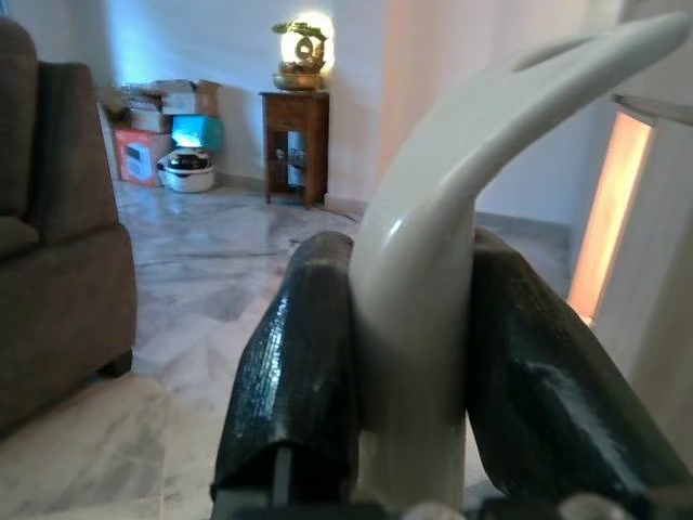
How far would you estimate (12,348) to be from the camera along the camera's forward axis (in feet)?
2.884

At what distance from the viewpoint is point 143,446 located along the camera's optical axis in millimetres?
1005

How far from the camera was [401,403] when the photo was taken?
71 millimetres

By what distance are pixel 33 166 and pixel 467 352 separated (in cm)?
107.3

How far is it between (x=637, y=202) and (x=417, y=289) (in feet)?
3.453

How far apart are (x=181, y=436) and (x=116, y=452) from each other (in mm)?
139

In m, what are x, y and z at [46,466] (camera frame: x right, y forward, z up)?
(-0.654, 0.947, -0.464)

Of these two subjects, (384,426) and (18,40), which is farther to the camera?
(18,40)

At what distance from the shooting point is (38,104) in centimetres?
88.6

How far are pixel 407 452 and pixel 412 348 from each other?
0.072ft

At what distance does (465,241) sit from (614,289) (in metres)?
1.012

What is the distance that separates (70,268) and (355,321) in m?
1.064

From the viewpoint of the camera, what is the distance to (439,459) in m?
0.079

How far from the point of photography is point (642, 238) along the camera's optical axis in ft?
2.690

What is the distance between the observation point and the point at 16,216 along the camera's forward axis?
884mm

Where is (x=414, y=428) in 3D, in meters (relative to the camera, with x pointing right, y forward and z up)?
(0.011, 0.073, -0.030)

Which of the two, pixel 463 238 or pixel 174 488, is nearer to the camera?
pixel 463 238

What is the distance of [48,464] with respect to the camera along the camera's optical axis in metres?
0.952

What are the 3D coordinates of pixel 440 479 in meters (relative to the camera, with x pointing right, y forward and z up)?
(0.017, 0.082, -0.042)

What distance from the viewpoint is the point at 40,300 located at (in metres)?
0.905

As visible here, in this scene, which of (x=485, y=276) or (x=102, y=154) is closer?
(x=485, y=276)
